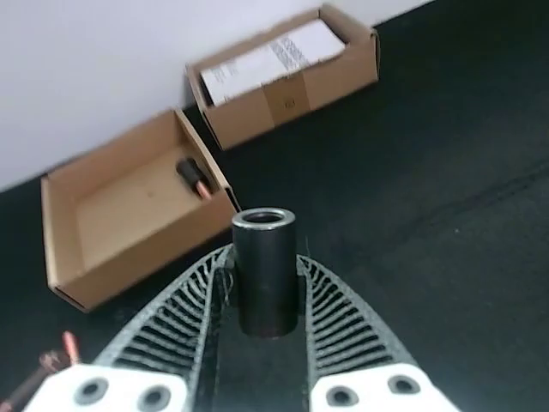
1. How far back from the lens is the upright dark metal sleeve at 263,283?
A: 119mm
B: 25mm
C: 261mm
D: 55mm
A: 119mm
2. How far away does point 421,58 sit from the point where this was shot?
A: 433mm
B: 145mm
C: 250mm
D: 84mm
A: 433mm
3. how far behind point 247,247, depth-wise, is point 451,160?
A: 202mm
B: 425mm
A: 202mm
4. Which of these two is further from the camera: point 337,68, point 258,273?
A: point 337,68
B: point 258,273
A: point 337,68
5. What's the distance to point 190,323 from the camera position?
A: 97mm
B: 67mm
A: 97mm
